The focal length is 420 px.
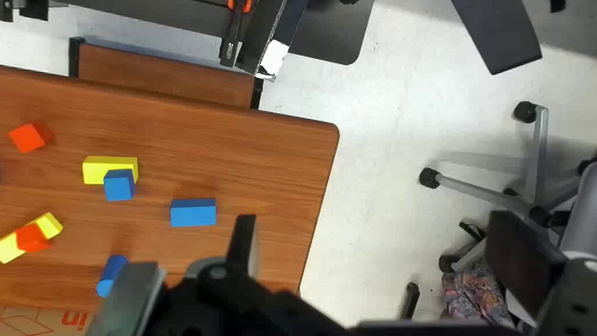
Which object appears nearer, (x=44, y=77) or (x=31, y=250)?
(x=44, y=77)

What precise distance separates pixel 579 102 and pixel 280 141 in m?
1.338

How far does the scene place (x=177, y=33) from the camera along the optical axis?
1.212 meters

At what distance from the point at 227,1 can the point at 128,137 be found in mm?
212

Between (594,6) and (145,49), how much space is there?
1.371 meters

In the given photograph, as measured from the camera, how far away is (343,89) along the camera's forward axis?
52.26 inches

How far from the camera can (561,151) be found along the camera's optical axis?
1516 millimetres

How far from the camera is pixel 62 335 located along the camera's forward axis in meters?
0.599

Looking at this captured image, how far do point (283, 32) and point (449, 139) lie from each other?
1035 millimetres

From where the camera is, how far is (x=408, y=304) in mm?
1654

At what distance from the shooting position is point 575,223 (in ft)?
3.184

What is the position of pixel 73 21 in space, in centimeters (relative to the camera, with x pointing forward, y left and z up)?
(116.1, 60.4, 39.3)

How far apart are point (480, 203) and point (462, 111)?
14.59 inches

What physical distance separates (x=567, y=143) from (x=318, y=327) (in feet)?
5.634

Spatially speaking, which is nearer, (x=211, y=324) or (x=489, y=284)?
(x=211, y=324)

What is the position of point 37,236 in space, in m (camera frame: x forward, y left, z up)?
(0.548, 0.336, -0.089)

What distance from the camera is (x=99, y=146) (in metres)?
0.542

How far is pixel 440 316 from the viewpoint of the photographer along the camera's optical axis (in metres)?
1.732

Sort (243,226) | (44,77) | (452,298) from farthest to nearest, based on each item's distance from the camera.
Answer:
1. (452,298)
2. (44,77)
3. (243,226)

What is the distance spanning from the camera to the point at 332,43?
0.582 meters

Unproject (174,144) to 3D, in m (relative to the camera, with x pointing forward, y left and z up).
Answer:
(0.554, 0.161, 0.031)

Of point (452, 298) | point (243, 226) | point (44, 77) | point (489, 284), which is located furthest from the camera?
point (452, 298)

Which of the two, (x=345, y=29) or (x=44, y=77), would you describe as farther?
(x=345, y=29)
